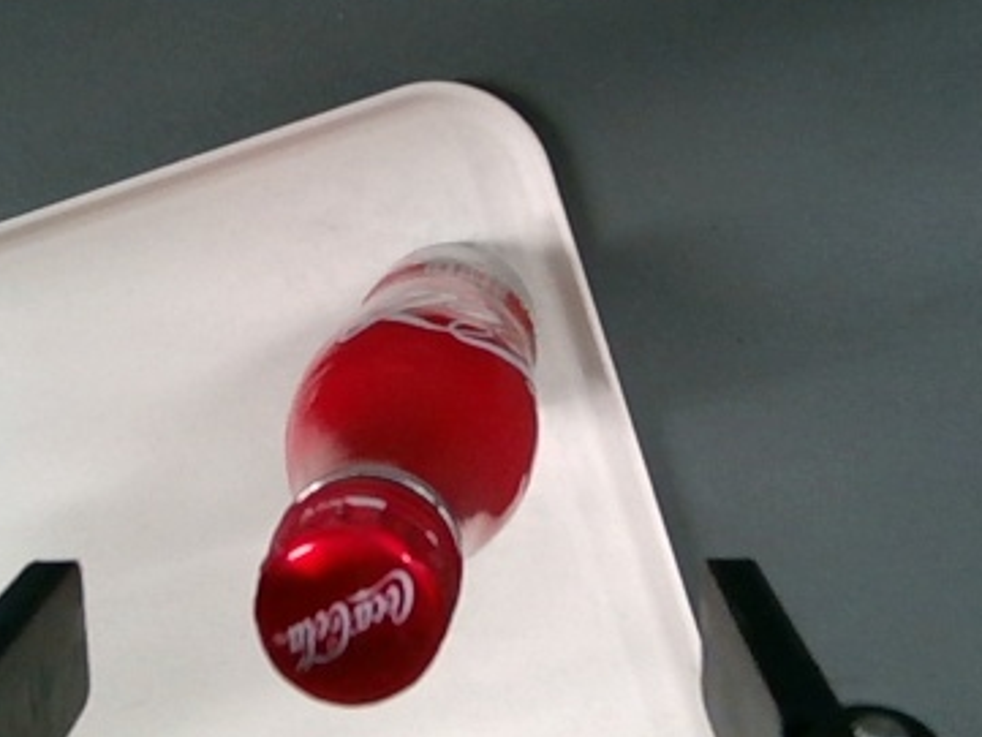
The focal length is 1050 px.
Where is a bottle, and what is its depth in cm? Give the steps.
Location: (414, 412)
Opposite edges: (289, 418), (501, 524)
Apparent span = sqrt((501 - 289)^2 + (524 - 418)^2) = 237 px
Real span: about 4.6 cm
Depth = focal length * real span / apparent span = 1050 * 4.6 / 237 = 20.4 cm
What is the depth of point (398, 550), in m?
0.143
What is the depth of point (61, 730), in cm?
13.0
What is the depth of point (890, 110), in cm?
30.9
